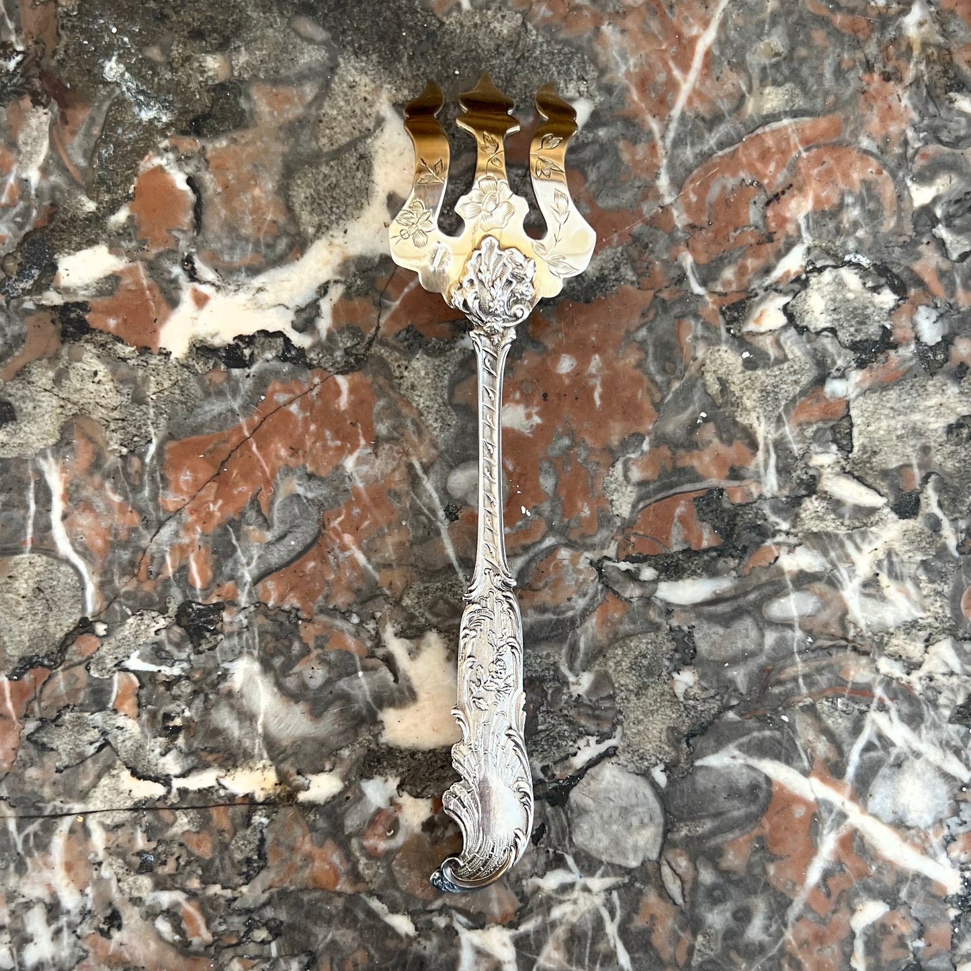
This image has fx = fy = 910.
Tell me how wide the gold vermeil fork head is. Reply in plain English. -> About 3.5 centimeters.
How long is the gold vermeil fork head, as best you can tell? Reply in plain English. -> Looks like 4.9 centimeters.
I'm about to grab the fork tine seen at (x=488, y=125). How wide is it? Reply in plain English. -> It's about 1.1 centimeters across.
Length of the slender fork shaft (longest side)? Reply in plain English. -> 10.3 centimeters end to end.
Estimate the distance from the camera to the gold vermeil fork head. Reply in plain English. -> The depth is 17.8 centimeters.
